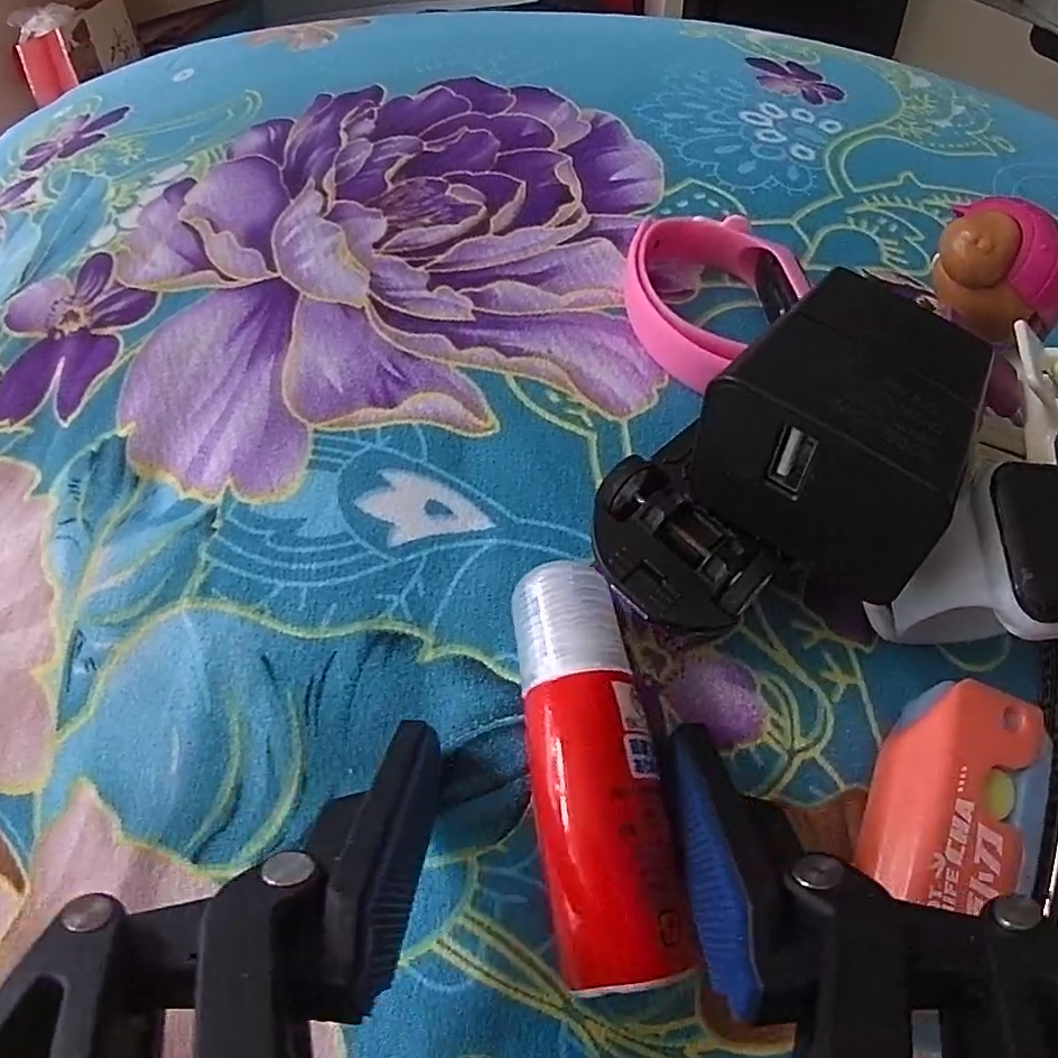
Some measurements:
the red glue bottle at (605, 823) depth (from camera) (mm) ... 100
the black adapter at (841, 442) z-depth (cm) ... 9
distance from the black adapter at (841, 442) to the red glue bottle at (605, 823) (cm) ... 7
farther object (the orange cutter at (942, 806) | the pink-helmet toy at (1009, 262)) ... pink-helmet toy
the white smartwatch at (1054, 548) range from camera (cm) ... 10
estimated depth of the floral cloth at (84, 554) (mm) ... 140
